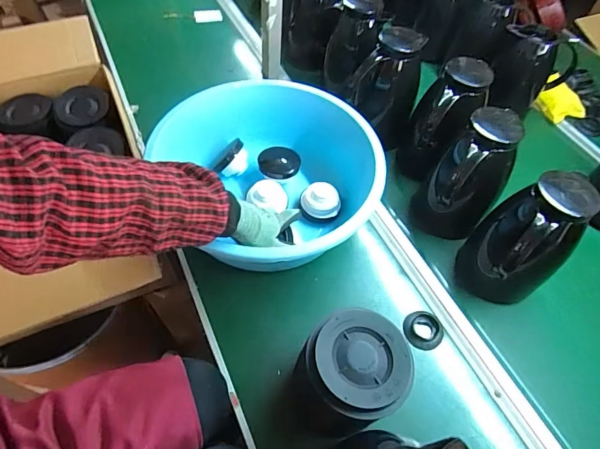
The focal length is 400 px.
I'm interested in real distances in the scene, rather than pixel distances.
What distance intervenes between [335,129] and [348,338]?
41.4 centimetres

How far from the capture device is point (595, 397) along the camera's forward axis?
2.162 feet

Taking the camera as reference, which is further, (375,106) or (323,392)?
(375,106)

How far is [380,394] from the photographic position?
1.411 ft

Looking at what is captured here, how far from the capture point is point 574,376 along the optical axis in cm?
67.1

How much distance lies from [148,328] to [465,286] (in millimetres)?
809

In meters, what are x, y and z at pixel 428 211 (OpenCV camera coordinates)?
(0.242, -0.024, 0.748)

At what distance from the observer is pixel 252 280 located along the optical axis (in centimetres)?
65.0

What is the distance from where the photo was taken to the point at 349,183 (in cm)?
78.1

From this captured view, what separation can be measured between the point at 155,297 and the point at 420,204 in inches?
27.80

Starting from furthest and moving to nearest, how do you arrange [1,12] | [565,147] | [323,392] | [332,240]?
[1,12] > [565,147] > [332,240] > [323,392]

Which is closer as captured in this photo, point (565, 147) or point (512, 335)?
point (512, 335)

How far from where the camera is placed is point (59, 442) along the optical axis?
1.462ft

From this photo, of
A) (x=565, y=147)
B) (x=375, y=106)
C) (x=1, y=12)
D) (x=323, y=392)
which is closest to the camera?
(x=323, y=392)

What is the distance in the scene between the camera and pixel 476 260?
65.3cm

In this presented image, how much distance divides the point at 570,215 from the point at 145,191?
0.51 metres

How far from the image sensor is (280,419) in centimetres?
53.5

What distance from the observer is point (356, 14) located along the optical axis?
0.80 metres

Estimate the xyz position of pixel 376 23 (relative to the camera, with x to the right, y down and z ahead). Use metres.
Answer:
(0.155, -0.405, 0.800)

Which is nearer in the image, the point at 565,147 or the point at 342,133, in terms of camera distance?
the point at 342,133

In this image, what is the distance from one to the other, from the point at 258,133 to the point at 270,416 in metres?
0.50

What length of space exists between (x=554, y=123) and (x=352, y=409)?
860mm

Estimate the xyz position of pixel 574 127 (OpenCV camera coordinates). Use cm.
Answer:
(64.5, -22.8, 93.7)
